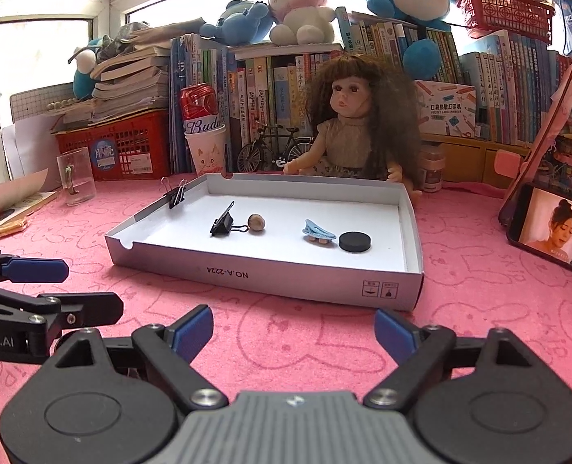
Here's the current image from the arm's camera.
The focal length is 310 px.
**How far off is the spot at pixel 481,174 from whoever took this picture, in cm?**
Estimated at 46.5 centimeters.

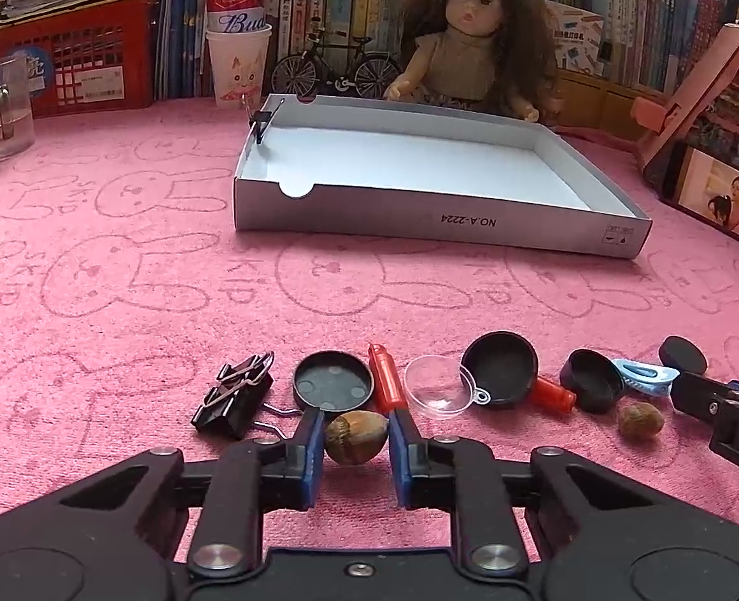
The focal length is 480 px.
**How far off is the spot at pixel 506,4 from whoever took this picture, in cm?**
Estimated at 44.3 centimeters.

